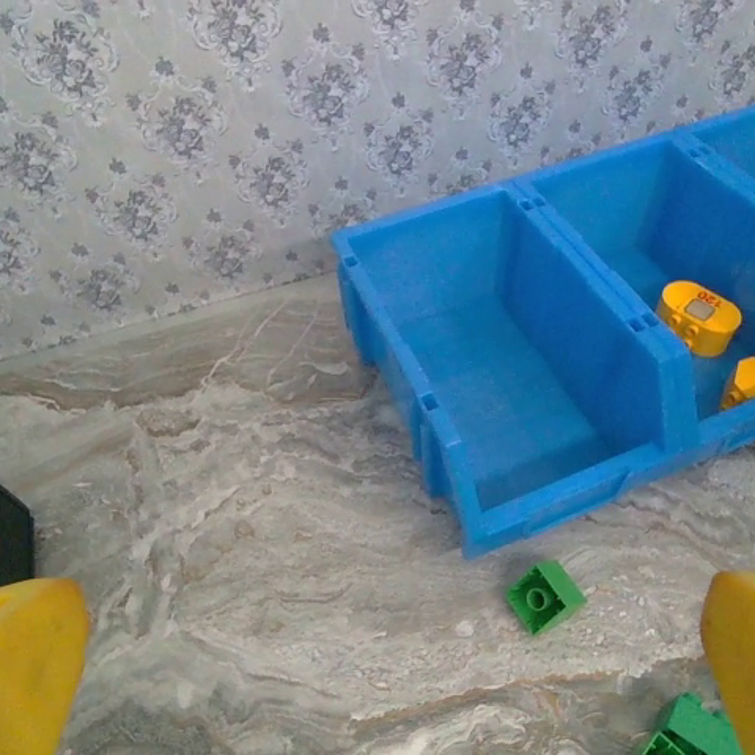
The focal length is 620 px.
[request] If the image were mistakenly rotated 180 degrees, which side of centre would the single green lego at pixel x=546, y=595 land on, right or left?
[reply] Left.
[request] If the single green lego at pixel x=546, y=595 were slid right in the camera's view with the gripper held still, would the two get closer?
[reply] No.
